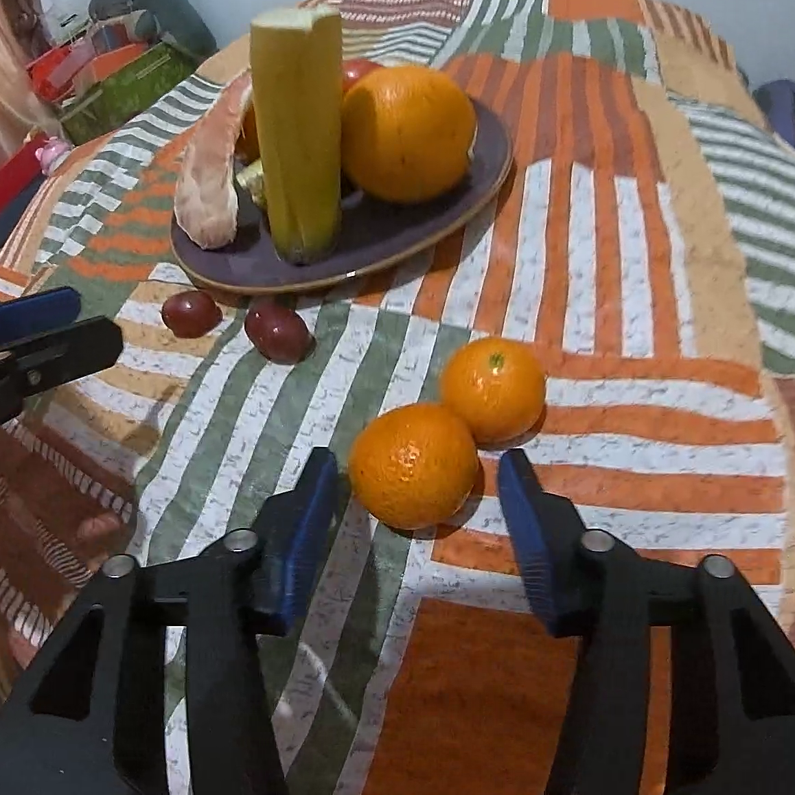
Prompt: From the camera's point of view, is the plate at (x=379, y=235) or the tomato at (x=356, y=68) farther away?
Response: the tomato

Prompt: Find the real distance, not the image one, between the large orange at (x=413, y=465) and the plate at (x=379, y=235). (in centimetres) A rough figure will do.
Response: 12 centimetres

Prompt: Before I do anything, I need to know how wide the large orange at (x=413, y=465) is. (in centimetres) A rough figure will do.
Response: 4 centimetres

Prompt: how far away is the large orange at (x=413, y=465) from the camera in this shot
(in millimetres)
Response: 107 millimetres

